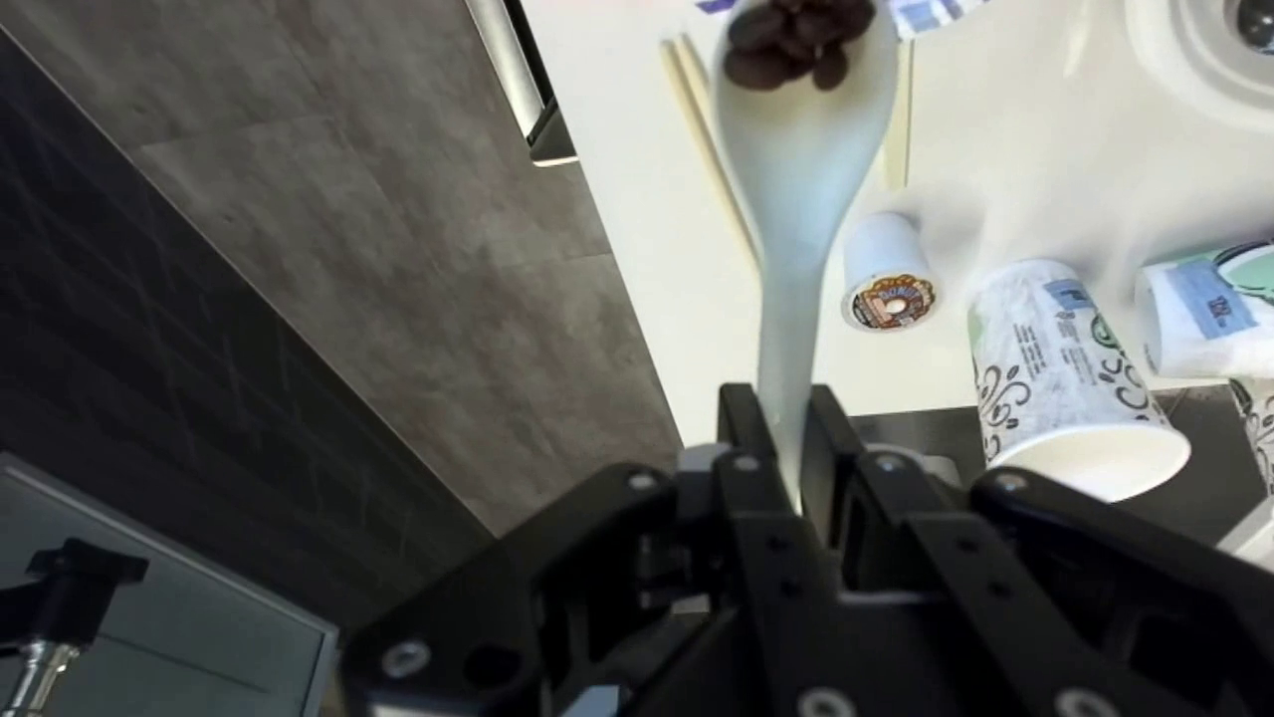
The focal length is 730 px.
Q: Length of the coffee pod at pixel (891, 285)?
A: 58 millimetres.
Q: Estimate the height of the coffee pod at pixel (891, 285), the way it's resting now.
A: 48 millimetres.
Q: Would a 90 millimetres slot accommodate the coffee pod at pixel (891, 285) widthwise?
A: Yes.
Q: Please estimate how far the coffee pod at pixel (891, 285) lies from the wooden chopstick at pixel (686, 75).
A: 137 millimetres.
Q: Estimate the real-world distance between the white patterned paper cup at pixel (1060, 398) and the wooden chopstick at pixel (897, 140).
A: 141 millimetres.
